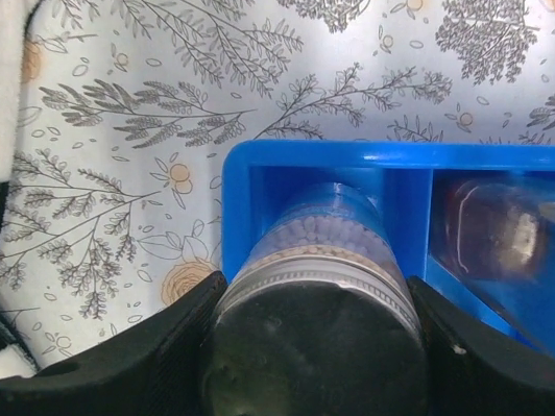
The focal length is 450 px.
Checking the spot at [377, 339] against the spot at [485, 399], the one with less depth is the spot at [485, 399].
From where the picture was taken, the spot at [310, 350] is about 9.0 cm away.
Of the spot at [0, 39] and the spot at [237, 166], the lower depth value goes to the spot at [237, 166].
The z-distance from the camera to the spot at [406, 214] is 23.1 cm.
The depth of the spot at [219, 74] is 25.5 cm.
